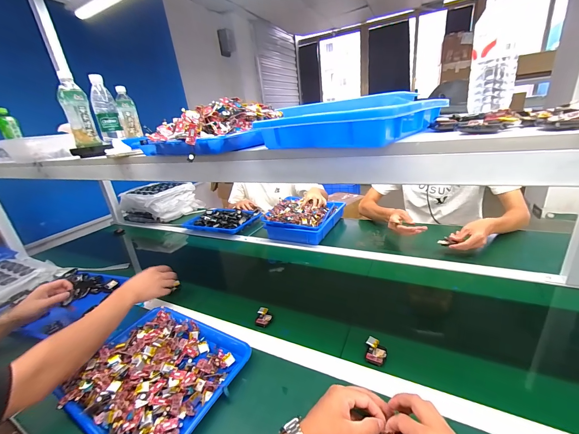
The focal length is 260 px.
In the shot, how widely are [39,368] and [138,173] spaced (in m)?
0.381

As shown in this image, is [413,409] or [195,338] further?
[195,338]

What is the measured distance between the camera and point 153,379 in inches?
19.30

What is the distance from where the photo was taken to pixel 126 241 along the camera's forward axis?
55.62 inches

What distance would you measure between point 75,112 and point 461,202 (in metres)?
1.305

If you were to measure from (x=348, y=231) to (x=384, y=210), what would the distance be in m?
0.237

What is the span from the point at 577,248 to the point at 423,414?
0.590 meters

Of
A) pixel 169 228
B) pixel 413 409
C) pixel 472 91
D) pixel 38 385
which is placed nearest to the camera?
pixel 413 409

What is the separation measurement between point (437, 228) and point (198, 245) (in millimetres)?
1609

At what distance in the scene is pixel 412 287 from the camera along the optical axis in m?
1.180

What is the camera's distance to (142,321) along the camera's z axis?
619 mm

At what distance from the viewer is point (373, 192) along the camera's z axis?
110.6 centimetres

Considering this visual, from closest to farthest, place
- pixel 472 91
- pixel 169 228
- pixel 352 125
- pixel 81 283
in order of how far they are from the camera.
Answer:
pixel 352 125 < pixel 472 91 < pixel 81 283 < pixel 169 228

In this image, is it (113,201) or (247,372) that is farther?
(113,201)

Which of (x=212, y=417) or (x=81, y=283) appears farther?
(x=81, y=283)

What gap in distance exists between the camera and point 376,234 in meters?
0.992

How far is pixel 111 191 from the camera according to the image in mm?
1293

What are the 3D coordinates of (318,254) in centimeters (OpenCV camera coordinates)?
(14.2, 18.3, 124.0)

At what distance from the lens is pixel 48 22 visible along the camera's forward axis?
101.7 centimetres

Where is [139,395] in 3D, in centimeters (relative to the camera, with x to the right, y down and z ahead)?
(-26.5, 31.5, 45.4)

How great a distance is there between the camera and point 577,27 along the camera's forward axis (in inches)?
69.10

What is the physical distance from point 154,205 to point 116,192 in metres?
0.279

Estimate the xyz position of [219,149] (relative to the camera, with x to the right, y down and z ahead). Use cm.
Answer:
(-10.8, -10.4, 39.9)
